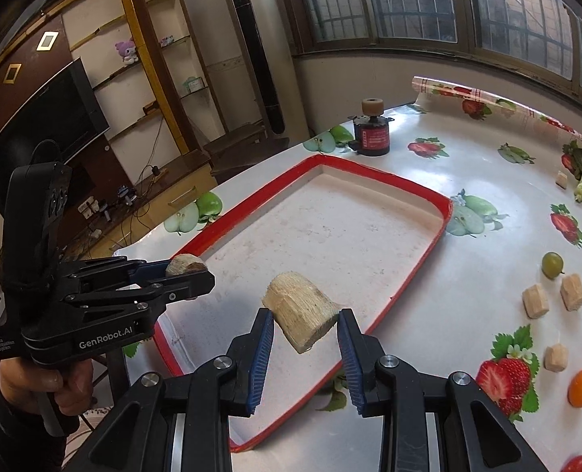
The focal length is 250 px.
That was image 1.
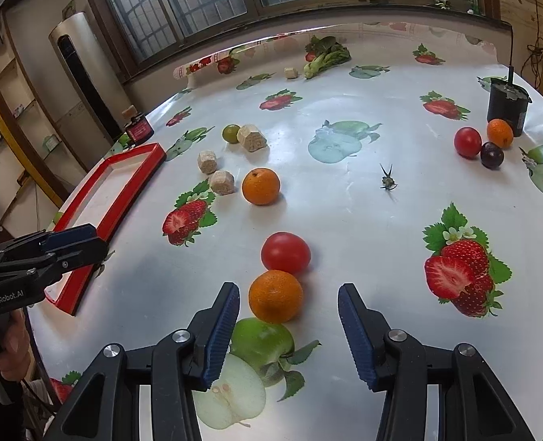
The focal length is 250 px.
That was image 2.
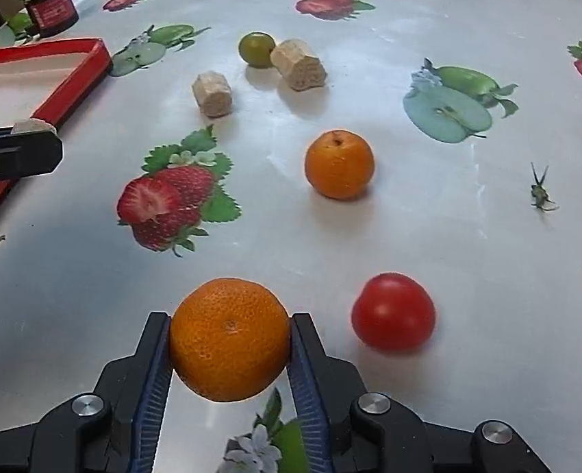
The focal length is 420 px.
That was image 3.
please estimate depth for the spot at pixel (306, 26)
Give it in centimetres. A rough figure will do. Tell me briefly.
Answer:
Roughly 33 centimeters.
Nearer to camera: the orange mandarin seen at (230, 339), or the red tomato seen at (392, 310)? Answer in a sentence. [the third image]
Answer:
The orange mandarin is closest.
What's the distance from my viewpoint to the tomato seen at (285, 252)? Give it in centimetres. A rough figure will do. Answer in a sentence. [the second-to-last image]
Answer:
It's 16 centimeters away.
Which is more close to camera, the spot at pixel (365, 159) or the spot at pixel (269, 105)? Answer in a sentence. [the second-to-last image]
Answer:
The spot at pixel (365, 159) is closer.
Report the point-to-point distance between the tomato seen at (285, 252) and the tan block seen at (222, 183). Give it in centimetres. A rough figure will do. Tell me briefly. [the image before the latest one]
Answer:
approx 12 centimeters
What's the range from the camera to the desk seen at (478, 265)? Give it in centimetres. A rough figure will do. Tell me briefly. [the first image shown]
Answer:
19 centimeters or so.
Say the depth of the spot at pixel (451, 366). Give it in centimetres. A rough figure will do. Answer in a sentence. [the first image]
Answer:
That's 14 centimeters.
